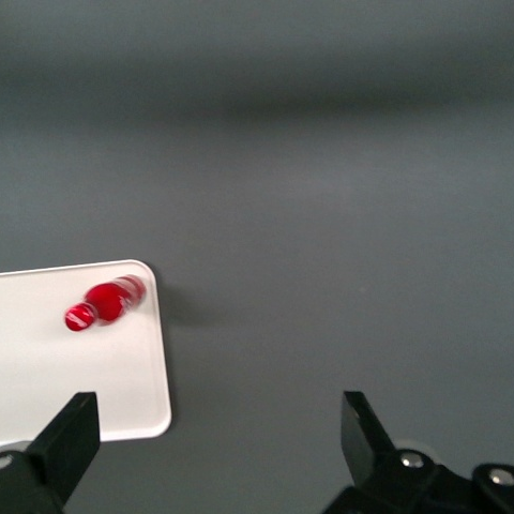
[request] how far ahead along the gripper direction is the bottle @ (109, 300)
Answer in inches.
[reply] Roughly 12.8 in ahead of the tips.
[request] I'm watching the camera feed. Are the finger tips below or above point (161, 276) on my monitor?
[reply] In the shot, the finger tips are below point (161, 276).
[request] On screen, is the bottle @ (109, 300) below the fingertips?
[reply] No.
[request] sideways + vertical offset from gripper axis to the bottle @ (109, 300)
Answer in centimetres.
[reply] It's 14.6 cm left and 3.9 cm down.
